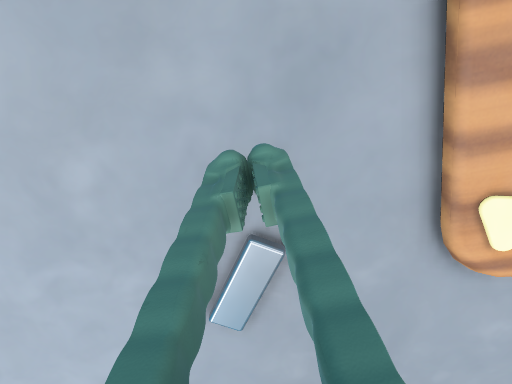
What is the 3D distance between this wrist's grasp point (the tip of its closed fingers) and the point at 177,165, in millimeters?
72

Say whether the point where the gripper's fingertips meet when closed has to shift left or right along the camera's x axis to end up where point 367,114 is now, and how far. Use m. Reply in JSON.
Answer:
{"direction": "right", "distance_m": 0.068}

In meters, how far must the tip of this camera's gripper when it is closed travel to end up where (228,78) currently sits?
0.065

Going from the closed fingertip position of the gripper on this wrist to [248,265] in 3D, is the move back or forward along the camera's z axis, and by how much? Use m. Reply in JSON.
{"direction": "forward", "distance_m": 0.076}

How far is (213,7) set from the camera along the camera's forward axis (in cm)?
19.0

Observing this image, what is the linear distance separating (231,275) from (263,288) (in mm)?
25

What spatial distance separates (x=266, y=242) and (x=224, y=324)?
7.6cm

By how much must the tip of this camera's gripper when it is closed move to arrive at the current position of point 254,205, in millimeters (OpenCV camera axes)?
(2, 18, 68)

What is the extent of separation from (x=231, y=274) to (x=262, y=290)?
2.5cm

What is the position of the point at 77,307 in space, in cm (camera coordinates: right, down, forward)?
(-13.5, 8.7, 27.7)

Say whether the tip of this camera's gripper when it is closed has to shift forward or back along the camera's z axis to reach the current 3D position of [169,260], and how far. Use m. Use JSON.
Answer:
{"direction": "back", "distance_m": 0.068}

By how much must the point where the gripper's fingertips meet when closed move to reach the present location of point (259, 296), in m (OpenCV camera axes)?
(0.005, 0.084, 0.088)

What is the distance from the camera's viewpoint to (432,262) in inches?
10.33

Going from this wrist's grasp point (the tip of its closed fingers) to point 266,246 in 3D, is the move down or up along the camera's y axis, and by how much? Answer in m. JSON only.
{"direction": "down", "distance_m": 0.045}

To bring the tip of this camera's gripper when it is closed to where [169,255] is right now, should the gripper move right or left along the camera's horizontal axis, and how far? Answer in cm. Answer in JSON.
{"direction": "left", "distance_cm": 2.3}

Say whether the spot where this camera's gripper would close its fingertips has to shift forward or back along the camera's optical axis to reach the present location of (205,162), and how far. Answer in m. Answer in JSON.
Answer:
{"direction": "forward", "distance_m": 0.054}

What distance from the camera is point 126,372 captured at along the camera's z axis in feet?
0.238

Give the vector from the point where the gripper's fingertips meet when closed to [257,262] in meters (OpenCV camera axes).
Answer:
(0.004, 0.057, 0.075)

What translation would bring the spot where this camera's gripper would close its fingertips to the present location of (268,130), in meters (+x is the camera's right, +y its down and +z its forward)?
(0.010, -0.028, 0.046)

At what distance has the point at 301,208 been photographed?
4.66 inches
